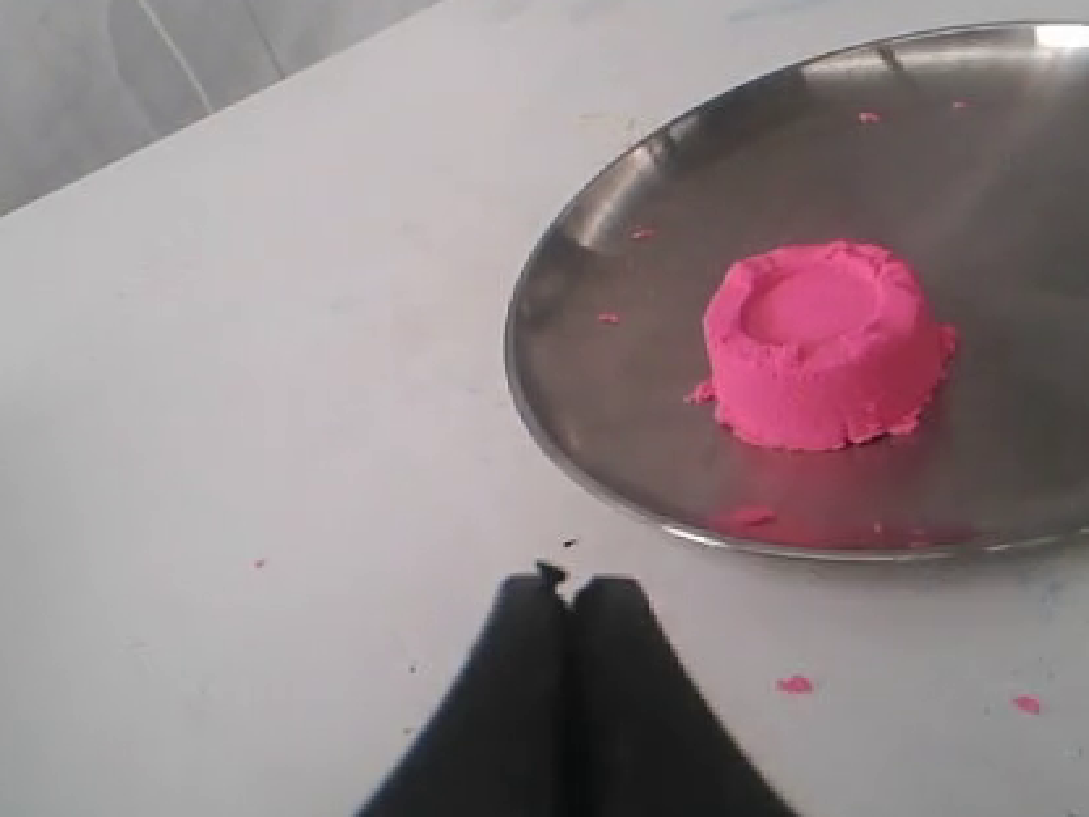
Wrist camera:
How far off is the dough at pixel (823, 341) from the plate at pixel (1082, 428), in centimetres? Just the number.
6.8
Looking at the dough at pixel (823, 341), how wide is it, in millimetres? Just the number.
67
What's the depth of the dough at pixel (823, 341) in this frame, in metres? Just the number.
0.349
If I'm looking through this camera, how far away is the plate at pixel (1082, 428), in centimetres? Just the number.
33.1
